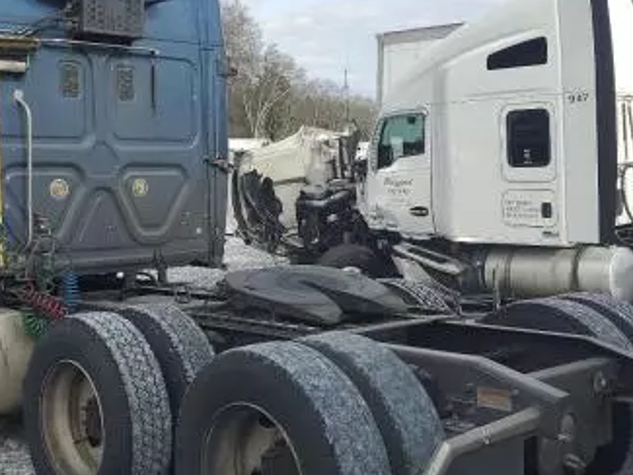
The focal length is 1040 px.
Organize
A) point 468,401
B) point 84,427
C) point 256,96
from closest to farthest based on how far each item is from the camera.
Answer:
point 468,401
point 84,427
point 256,96

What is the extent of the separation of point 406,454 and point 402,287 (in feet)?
7.59

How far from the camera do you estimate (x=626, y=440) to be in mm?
4600

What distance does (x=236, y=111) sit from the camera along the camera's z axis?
195ft

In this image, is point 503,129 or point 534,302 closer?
point 534,302

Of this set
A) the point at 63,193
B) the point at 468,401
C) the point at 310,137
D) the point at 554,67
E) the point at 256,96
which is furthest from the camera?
the point at 256,96

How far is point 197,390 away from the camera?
4.08 metres

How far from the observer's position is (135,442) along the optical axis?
14.6 ft

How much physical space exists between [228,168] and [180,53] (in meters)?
0.88

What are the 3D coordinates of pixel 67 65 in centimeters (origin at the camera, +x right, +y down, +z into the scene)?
(-155, -107, 639)

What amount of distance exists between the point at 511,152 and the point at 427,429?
7.38m

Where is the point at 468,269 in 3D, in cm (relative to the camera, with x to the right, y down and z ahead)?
(160, 34, 1125)

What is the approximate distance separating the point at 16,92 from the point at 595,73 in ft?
19.1

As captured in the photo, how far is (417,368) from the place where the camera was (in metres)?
4.13

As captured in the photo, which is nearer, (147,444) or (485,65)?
(147,444)

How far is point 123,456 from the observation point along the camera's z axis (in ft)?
14.6

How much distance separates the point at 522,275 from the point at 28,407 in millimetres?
6744

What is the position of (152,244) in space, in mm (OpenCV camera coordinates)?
(-1085, 45, 6878)

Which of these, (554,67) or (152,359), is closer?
(152,359)

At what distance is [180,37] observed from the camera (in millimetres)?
6935

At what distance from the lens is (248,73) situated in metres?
61.6

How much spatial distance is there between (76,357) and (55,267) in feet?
5.22

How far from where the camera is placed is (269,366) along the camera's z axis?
3774 millimetres
